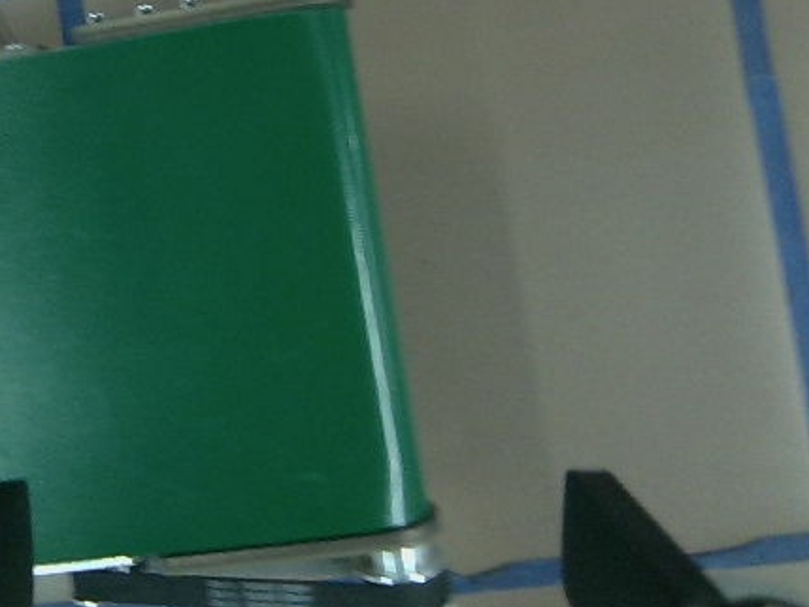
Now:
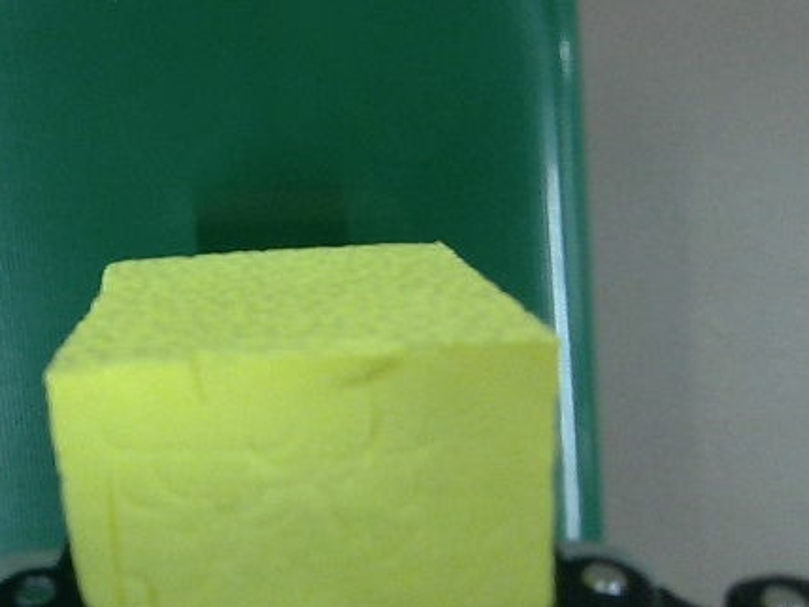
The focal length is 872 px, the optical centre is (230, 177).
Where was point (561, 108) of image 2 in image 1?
[339, 126]
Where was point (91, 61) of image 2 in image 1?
[17, 110]
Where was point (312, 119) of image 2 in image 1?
[167, 142]
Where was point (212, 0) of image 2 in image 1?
[95, 65]
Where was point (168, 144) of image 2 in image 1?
[71, 163]
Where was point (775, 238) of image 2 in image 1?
[575, 222]
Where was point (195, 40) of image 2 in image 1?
[85, 92]
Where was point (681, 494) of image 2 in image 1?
[518, 430]
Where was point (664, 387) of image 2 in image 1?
[497, 343]
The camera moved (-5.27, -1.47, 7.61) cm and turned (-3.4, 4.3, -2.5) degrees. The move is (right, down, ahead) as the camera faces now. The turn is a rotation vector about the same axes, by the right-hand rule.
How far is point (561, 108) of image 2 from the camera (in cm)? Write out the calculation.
Match in image 1: (339, 126)
Lens distortion: small
With the camera's turn undone = (339, 126) rotated by (3.4, -4.3, 2.5) degrees = (277, 78)
Disparity in x = 277 - 561 = -284 px
Pixels from centre = 277 - 230 = 47 px
Depth = (focal length · move right - pixels from centre · move ahead) / disparity = (872 · (-5.27) - 47 · 7.61) / (-284) = (-4595.44 - 357.67) / (-284) = -4953.11 / (-284) = 17.4 cm
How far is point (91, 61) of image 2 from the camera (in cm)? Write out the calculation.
Match in image 1: (17, 110)
Lens distortion: small
With the camera's turn undone = (17, 110) rotated by (3.4, -4.3, 2.5) degrees = (-51, 45)
Disparity in x = -51 - 91 = -142 px
Pixels from centre = -51 - 230 = -281 px
Depth = (focal length · move right - pixels from centre · move ahead) / disparity = (872 · (-5.27) - (-281) · 7.61) / (-142) = (-4595.44 - (-2138.41)) / (-142) = -2457.03 / (-142) = 17.3 cm
